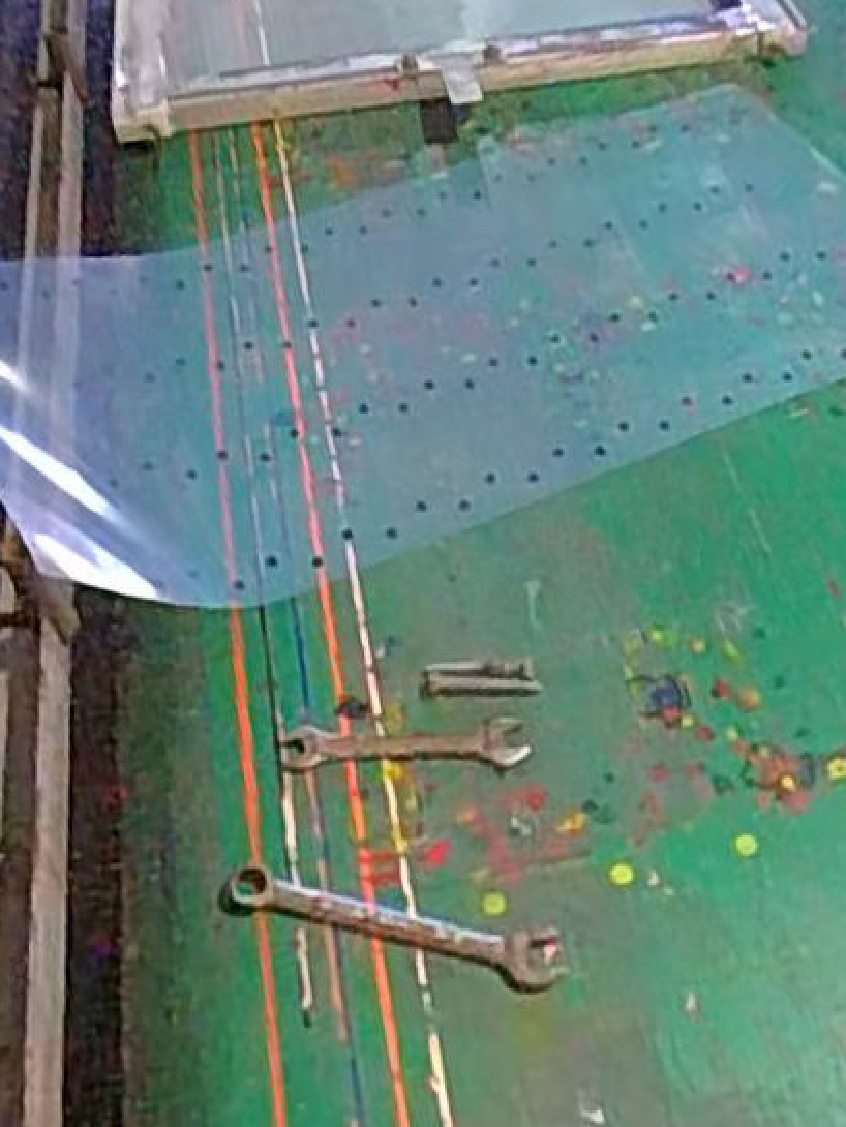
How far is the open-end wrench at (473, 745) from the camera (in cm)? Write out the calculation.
Opposite edges: (278, 751), (530, 744)
Real span parallel to the image plane ≈ 12.0 cm
Apparent span = √((530 - 278)² + (751 - 744)²) = 252 px
Focal length ≈ 1340 px
Depth = focal length · real span / apparent span = 1340 · 12.0 / 252 = 63.8 cm
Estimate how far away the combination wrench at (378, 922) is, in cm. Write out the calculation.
Opposite edges: (221, 892), (563, 967)
Real span parallel to the image plane ≈ 15.0 cm
Apparent span = √((563 - 221)² + (967 - 892)²) = 350 px
Depth = focal length · real span / apparent span = 1340 · 15.0 / 350 = 57.4 cm
